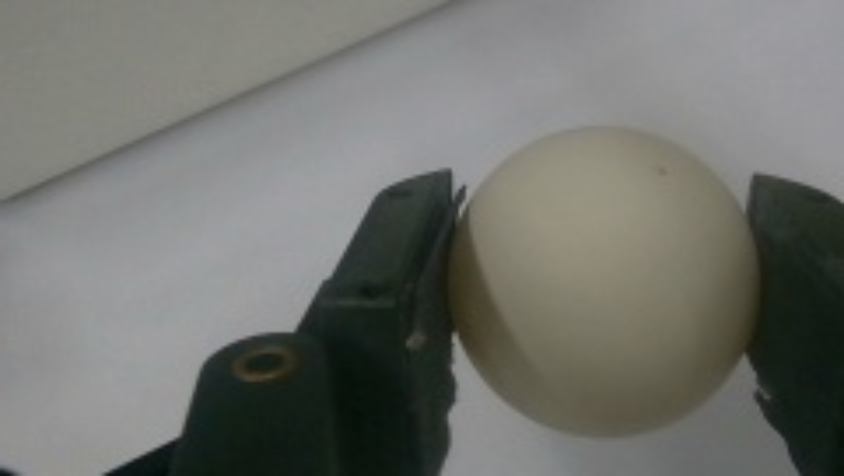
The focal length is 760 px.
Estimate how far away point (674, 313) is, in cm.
8.2
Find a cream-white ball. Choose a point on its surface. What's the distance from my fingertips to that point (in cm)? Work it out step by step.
Where the fingertips would meet: pixel (584, 239), depth ≈ 11.2 cm
Cream-white ball: pixel (600, 281), depth ≈ 8.1 cm
Forward = object depth - fingertip depth = 8.1 - 11.2 = -3.1 cm
Right of the fingertips ≈ -0.1 cm
Down from the fingertips ≈ 0.3 cm
Straight-line distance = √(forward² + right² + down²) = √((-3.1)² + (-0.1)² + 0.3²) = 3.1 cm
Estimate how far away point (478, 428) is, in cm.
21.8
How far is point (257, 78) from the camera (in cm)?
25.5
